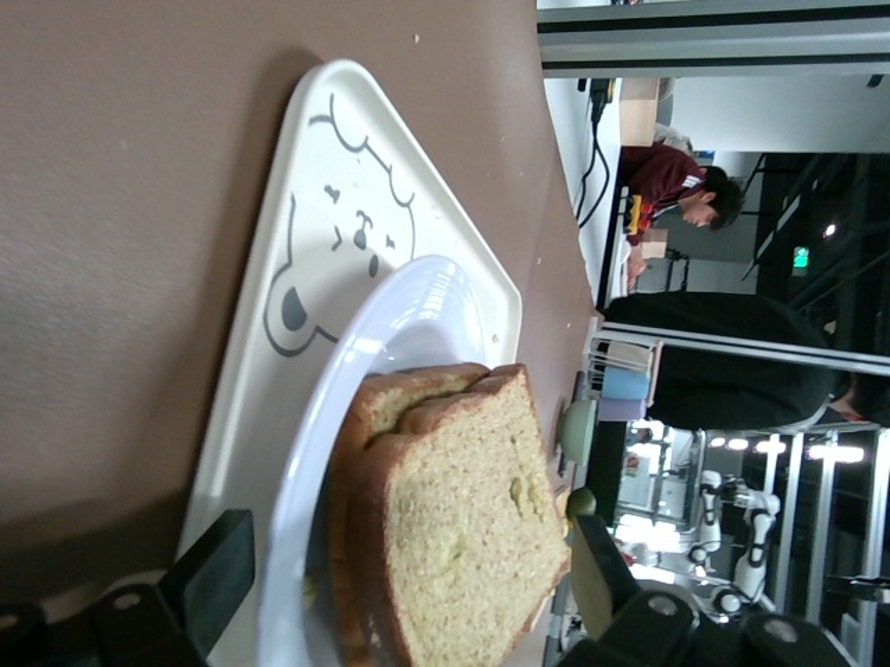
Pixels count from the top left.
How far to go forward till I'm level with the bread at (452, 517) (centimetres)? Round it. approximately 5cm
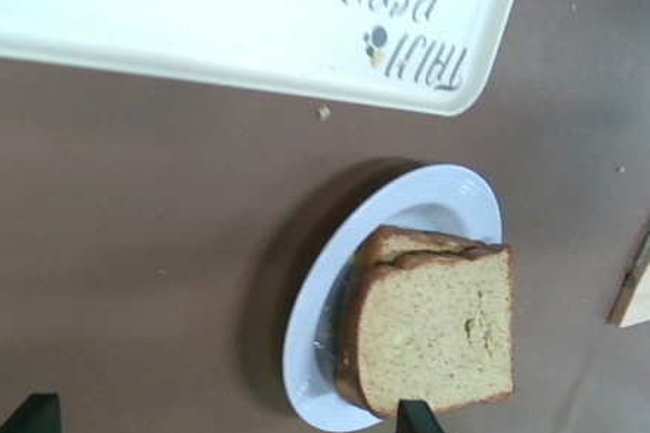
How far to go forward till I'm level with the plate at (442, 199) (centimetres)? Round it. approximately 25cm
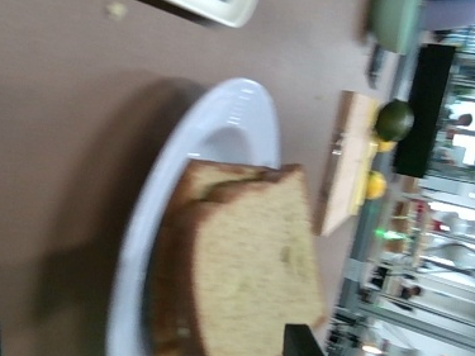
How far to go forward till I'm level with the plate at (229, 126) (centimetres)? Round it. approximately 15cm
